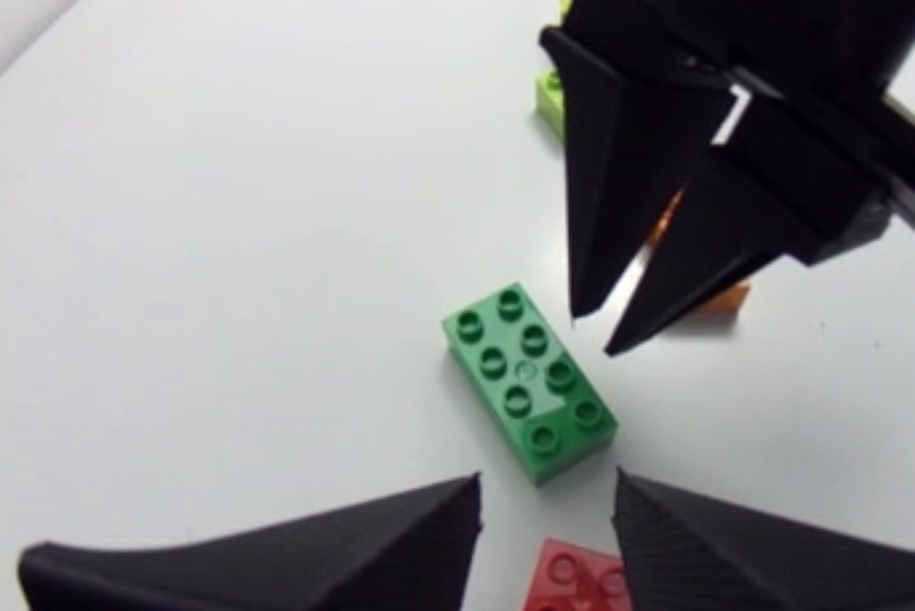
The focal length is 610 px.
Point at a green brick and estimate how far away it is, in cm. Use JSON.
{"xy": [556, 422], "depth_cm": 19.0}
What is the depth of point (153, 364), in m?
0.22
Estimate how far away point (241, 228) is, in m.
0.25
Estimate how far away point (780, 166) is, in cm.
10.5
